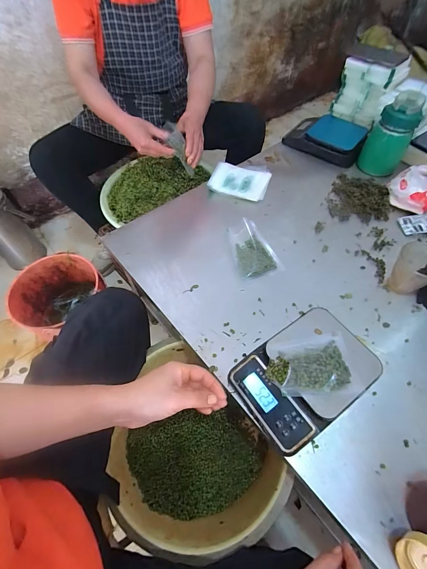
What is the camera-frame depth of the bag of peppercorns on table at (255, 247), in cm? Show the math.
Edges: (242, 218), (264, 274)
Physical size across the view ≈ 13.5 cm
Apparent size = √((264 - 242)² + (274 - 218)²) = 60 px
Focal length ≈ 280 px
Distance = focal length × physical size / apparent size = 280 × 13.5 / 60 = 63.0 cm
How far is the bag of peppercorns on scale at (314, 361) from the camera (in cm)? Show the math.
Edges: (265, 372), (351, 372)
Physical size across the view ≈ 13.4 cm
Apparent size = 351 - 265 = 86 px
Distance = focal length × physical size / apparent size = 280 × 13.4 / 86 = 43.6 cm
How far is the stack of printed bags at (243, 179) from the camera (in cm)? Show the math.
Edges: (211, 173), (267, 188)
Physical size across the view ≈ 16.0 cm
Apparent size = √((267 - 211)² + (188 - 173)²) = 58 px
Distance = focal length × physical size / apparent size = 280 × 16.0 / 58 = 77.2 cm
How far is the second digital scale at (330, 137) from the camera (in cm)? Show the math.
Edges: (287, 133), (356, 160)
Physical size across the view ≈ 23.4 cm
Apparent size = √((356 - 287)² + (160 - 133)²) = 74 px
Distance = focal length × physical size / apparent size = 280 × 23.4 / 74 = 88.5 cm
